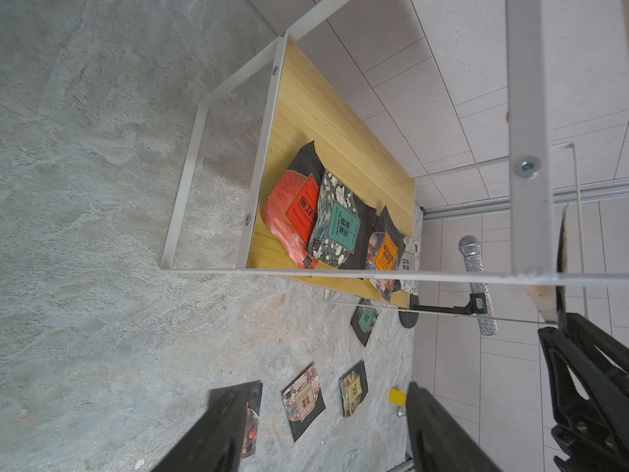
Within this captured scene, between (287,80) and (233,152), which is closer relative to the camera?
(287,80)

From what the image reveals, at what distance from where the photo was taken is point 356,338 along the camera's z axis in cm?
55.7

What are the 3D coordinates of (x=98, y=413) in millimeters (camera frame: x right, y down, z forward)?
(-202, 157, 251)

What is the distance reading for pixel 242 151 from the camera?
389 mm

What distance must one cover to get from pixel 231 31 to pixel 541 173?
1.436 ft

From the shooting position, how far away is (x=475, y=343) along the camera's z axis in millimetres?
717

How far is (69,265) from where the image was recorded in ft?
0.82

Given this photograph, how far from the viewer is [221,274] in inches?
13.85

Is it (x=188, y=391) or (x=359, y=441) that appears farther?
(x=359, y=441)

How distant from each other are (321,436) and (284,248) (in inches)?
15.98

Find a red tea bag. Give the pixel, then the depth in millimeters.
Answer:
(292,217), 222 millimeters

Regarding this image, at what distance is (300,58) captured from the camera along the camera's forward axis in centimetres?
25.1

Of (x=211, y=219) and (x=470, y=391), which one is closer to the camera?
(x=211, y=219)

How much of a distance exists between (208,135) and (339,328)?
15.22 inches

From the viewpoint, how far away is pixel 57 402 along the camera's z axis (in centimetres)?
23.3

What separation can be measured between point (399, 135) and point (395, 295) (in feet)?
1.40

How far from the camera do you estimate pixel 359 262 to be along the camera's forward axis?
0.28 m

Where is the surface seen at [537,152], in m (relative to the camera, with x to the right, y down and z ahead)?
(0.080, -0.028, 0.091)
